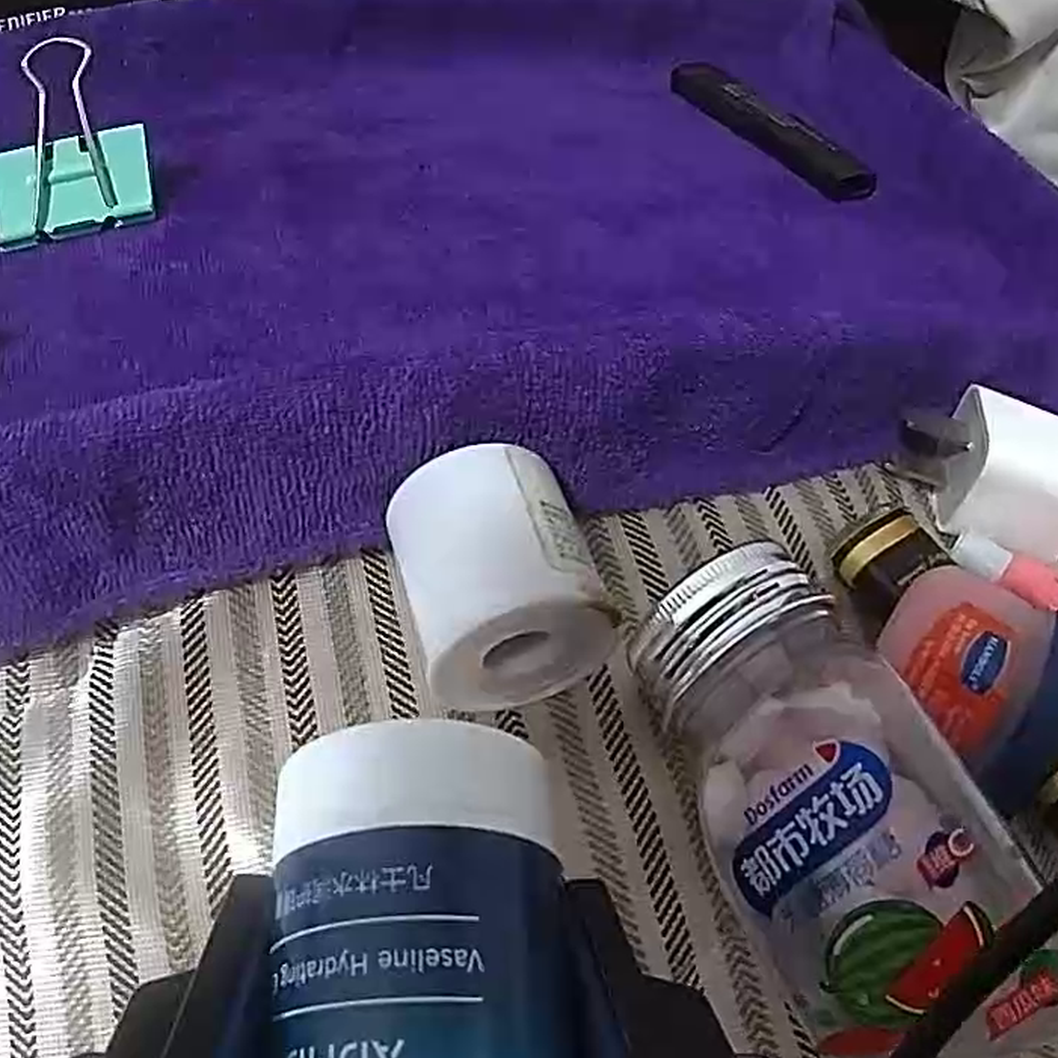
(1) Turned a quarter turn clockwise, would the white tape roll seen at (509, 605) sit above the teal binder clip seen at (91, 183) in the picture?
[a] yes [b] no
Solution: b
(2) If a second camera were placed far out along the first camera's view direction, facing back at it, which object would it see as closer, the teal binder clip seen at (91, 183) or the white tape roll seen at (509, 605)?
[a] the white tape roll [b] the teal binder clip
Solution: b
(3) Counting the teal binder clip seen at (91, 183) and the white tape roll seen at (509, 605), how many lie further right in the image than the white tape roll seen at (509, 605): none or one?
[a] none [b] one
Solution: a
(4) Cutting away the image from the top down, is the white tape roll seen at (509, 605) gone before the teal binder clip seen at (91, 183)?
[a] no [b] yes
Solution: a
